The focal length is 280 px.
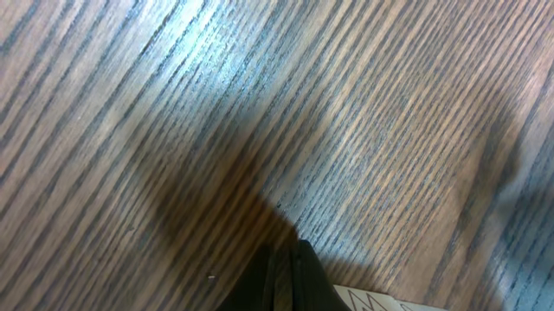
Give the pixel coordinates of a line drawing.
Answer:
(380, 300)

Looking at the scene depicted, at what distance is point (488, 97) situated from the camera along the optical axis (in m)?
0.102

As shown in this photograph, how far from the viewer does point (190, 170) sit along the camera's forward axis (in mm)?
89

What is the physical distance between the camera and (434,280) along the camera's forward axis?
0.355 ft

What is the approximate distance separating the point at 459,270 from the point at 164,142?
0.392 ft

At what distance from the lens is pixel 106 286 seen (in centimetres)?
8.9

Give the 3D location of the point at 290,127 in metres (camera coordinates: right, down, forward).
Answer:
(0.004, -0.009, 0.092)

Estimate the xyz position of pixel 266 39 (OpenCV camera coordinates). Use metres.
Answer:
(-0.004, -0.036, 0.087)

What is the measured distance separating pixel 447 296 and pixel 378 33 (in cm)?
10.4

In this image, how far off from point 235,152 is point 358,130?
0.138 feet

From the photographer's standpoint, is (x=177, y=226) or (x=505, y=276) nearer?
(x=177, y=226)

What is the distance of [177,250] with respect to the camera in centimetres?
9.1

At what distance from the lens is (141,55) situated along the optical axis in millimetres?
82

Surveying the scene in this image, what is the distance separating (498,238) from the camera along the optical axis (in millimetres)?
111

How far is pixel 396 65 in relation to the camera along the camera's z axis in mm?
95

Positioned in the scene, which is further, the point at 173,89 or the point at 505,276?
the point at 505,276
